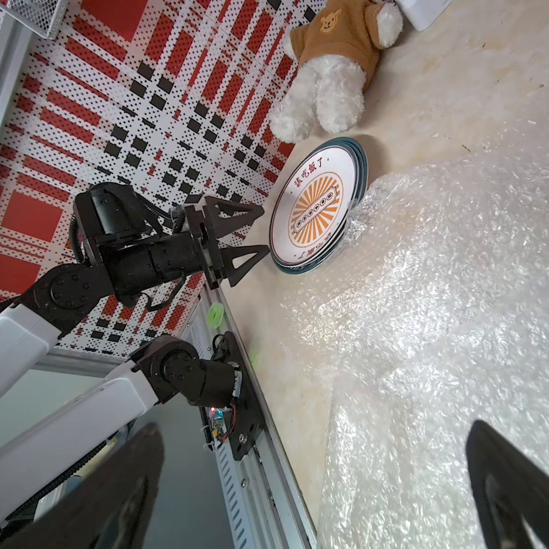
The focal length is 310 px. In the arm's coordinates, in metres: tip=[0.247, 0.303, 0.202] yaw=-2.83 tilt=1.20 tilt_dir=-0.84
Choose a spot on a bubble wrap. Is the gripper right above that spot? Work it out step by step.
Bubble wrap: pixel (531, 332)
Where the gripper would land: (507, 463)
Gap right in the picture ≈ 0.040 m
Gap up in the picture ≈ 0.074 m
Picture right, in the arm's axes = (cos(yaw), sin(yaw)) = (cos(-2.83), sin(-2.83)) = (-0.952, -0.307)
Picture up, in the arm's axes = (-sin(yaw), cos(yaw)) = (0.307, -0.952)
Move = gap right · picture right + gap up · picture up = 0.040 · (-0.952, -0.307) + 0.074 · (0.307, -0.952) = (-0.015, -0.083) m
Goal = tip + move = (0.247, 0.303) + (-0.015, -0.083) = (0.232, 0.220) m
Length of the move = √((-0.015)² + (-0.083)²) = 0.084 m
Lined up (within 0.02 m)? 0.084 ≥ 0.02, so no
